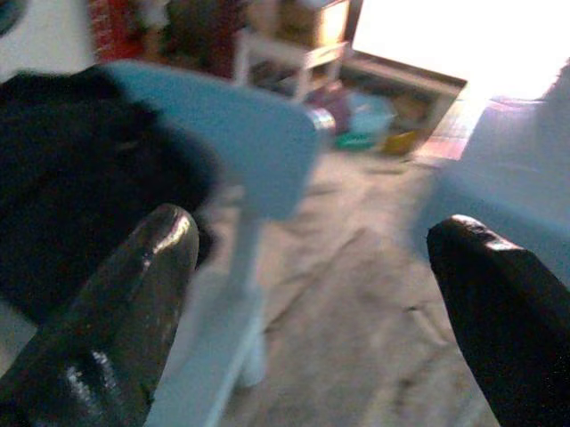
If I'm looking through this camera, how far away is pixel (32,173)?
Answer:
27.0 cm
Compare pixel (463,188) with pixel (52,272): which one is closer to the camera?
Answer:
pixel (463,188)
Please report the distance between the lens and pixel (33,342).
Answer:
5.7 cm
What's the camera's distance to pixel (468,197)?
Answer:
16.4 cm
